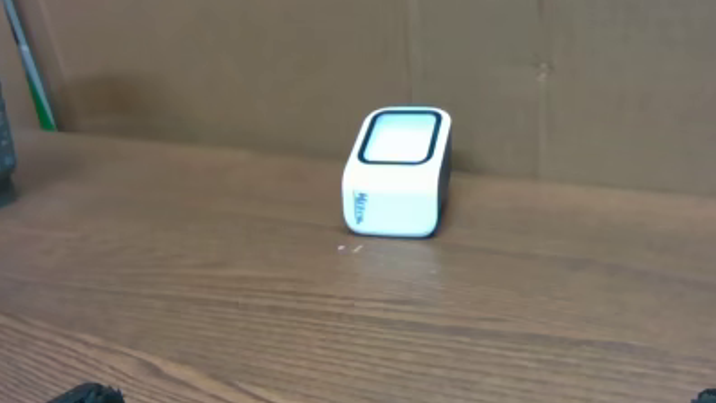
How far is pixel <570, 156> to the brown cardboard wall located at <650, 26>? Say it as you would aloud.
Six inches.
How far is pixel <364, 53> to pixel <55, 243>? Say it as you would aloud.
Fifteen inches.
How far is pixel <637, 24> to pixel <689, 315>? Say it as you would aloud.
Eleven inches.
